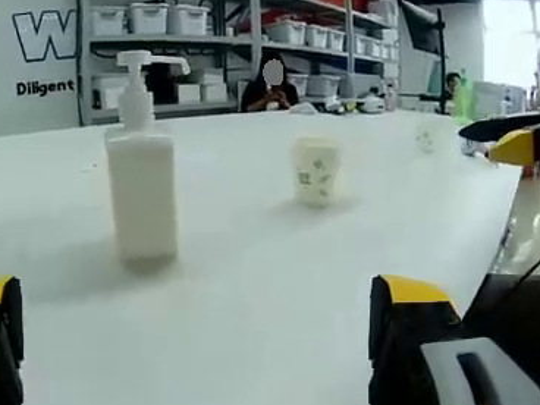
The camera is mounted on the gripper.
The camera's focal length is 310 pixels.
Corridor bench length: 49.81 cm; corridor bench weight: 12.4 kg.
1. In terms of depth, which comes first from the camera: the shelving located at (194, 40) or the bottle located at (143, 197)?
The bottle is the nearer one.
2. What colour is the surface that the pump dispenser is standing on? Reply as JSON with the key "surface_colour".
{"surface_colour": "white"}
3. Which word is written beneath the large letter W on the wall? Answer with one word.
Diligent
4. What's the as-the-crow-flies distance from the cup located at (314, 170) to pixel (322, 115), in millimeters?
Roughly 1141 mm in a straight line.
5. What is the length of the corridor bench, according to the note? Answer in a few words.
49.81 cm
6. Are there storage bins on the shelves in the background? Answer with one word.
Yes
